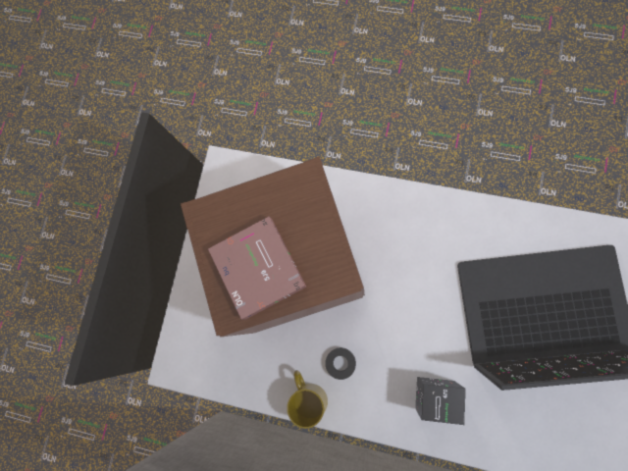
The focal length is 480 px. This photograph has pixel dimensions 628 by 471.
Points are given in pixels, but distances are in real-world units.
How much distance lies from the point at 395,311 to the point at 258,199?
407 mm

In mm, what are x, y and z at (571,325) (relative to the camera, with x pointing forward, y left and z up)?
(991, -530, -185)

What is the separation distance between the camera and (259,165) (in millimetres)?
1139

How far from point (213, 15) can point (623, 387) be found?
1.982m

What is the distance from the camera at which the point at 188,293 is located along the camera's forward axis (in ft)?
3.622

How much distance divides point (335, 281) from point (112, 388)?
1.406 meters

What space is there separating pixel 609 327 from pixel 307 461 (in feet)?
2.955

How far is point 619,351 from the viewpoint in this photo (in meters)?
0.957

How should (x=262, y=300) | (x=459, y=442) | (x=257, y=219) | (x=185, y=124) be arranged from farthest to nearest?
1. (x=185, y=124)
2. (x=459, y=442)
3. (x=257, y=219)
4. (x=262, y=300)

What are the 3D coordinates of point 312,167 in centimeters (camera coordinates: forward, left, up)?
(85.5, 0.3, 12.1)

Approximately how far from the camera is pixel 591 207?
1.769 metres

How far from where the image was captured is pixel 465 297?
102.4 centimetres

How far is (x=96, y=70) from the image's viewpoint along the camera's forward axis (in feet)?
6.872

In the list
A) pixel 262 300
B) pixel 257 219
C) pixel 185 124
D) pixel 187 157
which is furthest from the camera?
pixel 185 124

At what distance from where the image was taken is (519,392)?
992mm

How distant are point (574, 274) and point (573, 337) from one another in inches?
5.10

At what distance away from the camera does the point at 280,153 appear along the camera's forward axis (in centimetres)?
193.7

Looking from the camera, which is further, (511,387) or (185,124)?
(185,124)

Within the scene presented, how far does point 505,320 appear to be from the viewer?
1.007m

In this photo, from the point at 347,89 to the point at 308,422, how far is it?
1381mm

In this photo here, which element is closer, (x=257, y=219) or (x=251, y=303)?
(x=251, y=303)

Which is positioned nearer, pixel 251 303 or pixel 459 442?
pixel 251 303

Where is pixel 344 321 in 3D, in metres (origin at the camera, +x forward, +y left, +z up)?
(1.055, -0.068, -0.188)
